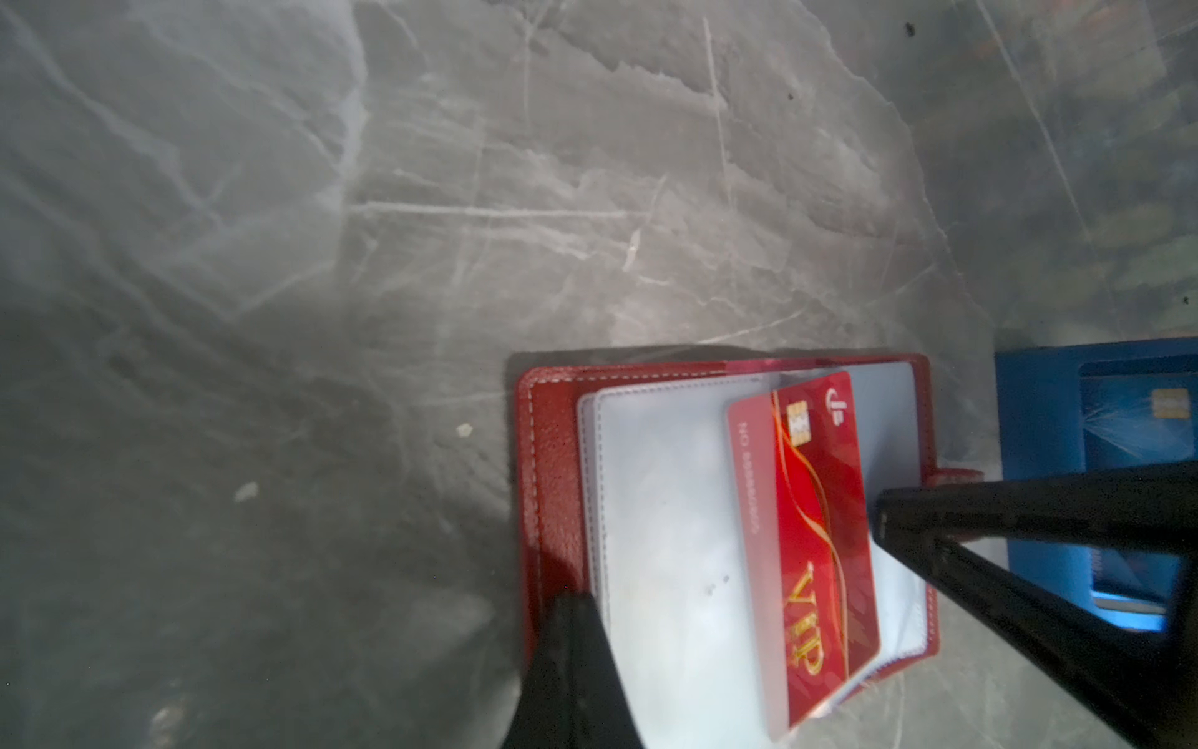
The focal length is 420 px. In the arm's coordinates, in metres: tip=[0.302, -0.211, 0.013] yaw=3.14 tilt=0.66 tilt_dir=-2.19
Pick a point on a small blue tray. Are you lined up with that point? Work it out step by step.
Small blue tray: pixel (1037, 416)
Where the gripper would land, going straight down: (575, 619)
Offset right in the picture: about 0.213 m
Offset up in the picture: about 0.040 m
Picture right, in the arm's axes = (cos(yaw), sin(yaw)) = (cos(3.14), sin(3.14)) = (-1.000, 0.002)
Picture up, in the arm's axes = (-sin(yaw), cos(yaw)) = (-0.002, -1.000)
Move = offset right * picture right + offset up * picture up = 0.213 * (-1.000, 0.002) + 0.040 * (-0.002, -1.000) = (-0.213, -0.040) m
Target = tip + move = (0.302, -0.211) + (-0.213, -0.040) = (0.089, -0.251) m
Distance to move = sqrt((-0.213)^2 + (-0.040)^2) = 0.217 m
Lined up (within 0.02 m)? 0.217 >= 0.02, so no
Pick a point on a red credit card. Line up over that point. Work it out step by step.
Red credit card: pixel (816, 551)
Where the gripper would land, going straight down: (575, 619)
Offset right in the picture: about 0.072 m
Offset up in the picture: about 0.006 m
Picture right, in the arm's axes = (cos(yaw), sin(yaw)) = (cos(3.14), sin(3.14)) = (-1.000, 0.002)
Picture up, in the arm's axes = (-sin(yaw), cos(yaw)) = (-0.002, -1.000)
Move = offset right * picture right + offset up * picture up = 0.072 * (-1.000, 0.002) + 0.006 * (-0.002, -1.000) = (-0.072, -0.006) m
Target = tip + move = (0.302, -0.211) + (-0.072, -0.006) = (0.230, -0.217) m
Distance to move = sqrt((-0.072)^2 + (-0.006)^2) = 0.072 m
Already lined up (within 0.02 m)? 0.072 >= 0.02, so no
